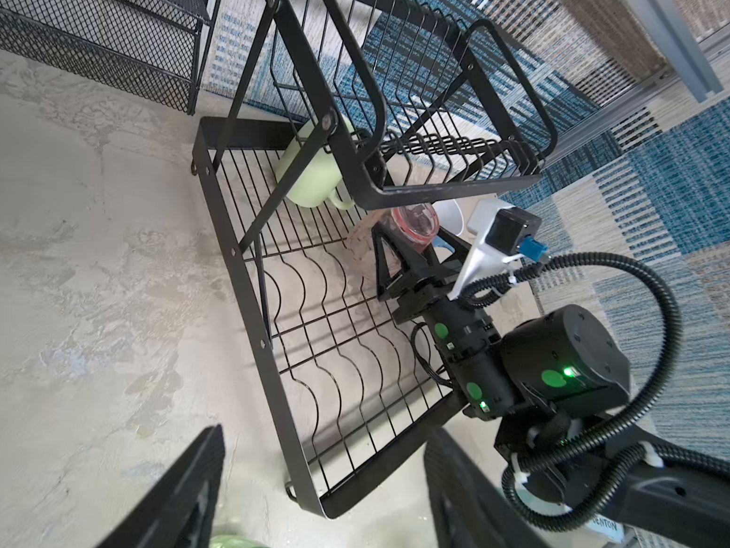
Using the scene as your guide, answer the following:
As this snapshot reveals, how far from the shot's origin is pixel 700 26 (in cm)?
59.5

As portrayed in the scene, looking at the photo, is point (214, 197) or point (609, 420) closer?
point (609, 420)

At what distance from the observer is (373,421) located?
41.0cm

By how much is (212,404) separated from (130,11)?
1.344 feet

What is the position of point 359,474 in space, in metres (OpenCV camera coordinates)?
(-0.008, 0.209, 0.359)

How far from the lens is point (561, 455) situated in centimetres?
26.3

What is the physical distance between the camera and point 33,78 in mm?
301

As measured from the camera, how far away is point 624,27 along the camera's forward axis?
1.856ft

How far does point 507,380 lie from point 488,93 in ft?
0.965

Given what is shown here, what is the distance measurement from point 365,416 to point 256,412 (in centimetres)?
14.1

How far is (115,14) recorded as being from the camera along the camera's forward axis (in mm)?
309

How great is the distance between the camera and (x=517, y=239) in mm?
272

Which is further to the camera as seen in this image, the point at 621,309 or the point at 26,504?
the point at 621,309

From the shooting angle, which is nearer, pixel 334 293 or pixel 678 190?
pixel 334 293

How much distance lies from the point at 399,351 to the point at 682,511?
28.4 cm

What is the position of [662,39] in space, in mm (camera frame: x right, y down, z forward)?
(413, -309, 489)

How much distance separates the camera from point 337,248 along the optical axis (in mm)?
465

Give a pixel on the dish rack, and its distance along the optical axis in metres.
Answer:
(241, 264), 0.314 metres
